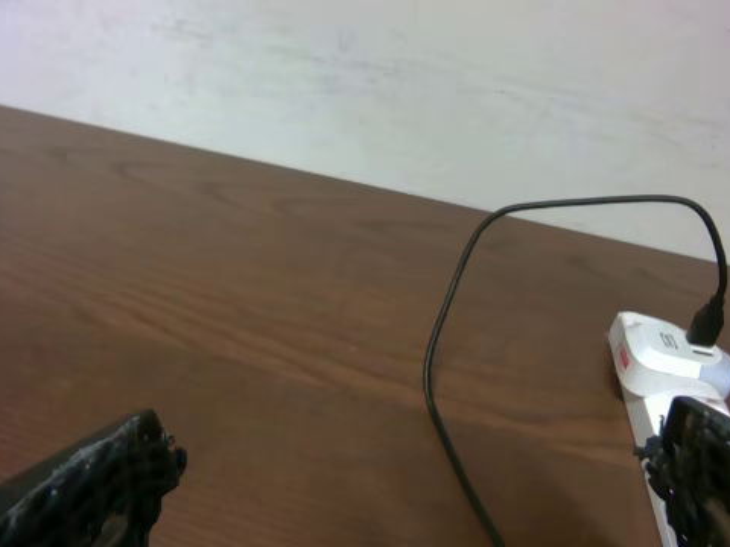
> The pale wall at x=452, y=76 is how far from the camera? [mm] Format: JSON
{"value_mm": 528}
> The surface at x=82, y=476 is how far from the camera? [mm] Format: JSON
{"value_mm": 73}
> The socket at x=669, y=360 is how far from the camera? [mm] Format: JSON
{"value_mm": 305}
